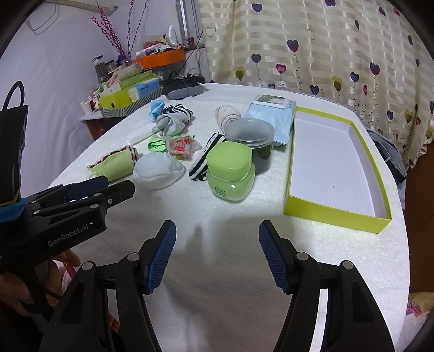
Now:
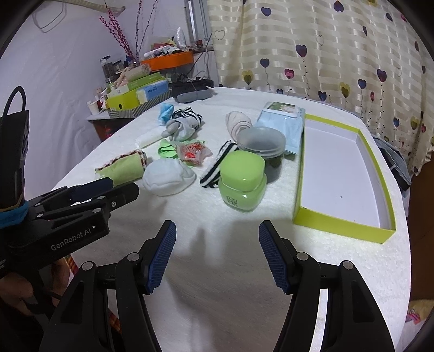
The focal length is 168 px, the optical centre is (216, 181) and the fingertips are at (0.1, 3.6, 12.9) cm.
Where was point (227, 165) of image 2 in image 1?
[214, 155]
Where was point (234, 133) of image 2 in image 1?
[223, 126]
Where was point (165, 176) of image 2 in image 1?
[153, 169]
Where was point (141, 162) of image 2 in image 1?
[131, 157]
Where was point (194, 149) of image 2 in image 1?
[183, 143]
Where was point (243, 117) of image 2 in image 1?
[233, 110]
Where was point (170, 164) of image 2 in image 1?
[158, 157]
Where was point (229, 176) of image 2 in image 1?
[216, 166]
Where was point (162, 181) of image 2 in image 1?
[151, 174]
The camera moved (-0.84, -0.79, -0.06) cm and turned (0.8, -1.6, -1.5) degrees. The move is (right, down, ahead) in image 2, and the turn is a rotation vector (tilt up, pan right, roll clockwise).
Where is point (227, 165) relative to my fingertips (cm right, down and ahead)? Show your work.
In image 1: (214, 155)
Lens distortion: small
Without the rotation = (214, 155) rotated by (-0.8, 1.6, 1.5) degrees = (219, 157)
Disparity in x = 219 - 227 = -8 px, too small to triangulate
Estimated depth ≈ 18.4 cm
Right of the camera = (x - centre x) · depth / focal length = (227 - 216) · 18.4 / 168 = 1.2 cm
Down from the camera = (y - centre y) · depth / focal length = (165 - 181) · 18.4 / 168 = -1.8 cm
Offset = (right, down, depth) - fingertips = (1.2, -1.8, 18.4) - (0.1, 3.6, 12.9) = (1.1, -5.4, 5.5) cm
Between the fingers? no
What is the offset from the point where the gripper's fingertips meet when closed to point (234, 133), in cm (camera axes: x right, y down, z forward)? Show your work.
In image 1: (223, 126)
Lens distortion: small
Without the rotation = (223, 126) rotated by (-0.8, 1.6, 1.5) degrees = (229, 129)
Disparity in x = 229 - 234 = -5 px, too small to triangulate
Estimated depth ≈ 30.5 cm
Right of the camera ≈ 3.5 cm
Down from the camera ≈ -9.0 cm
Offset = (right, down, depth) - fingertips = (3.5, -9.0, 30.5) - (0.1, 3.6, 12.9) = (3.4, -12.6, 17.6) cm
Between the fingers? no
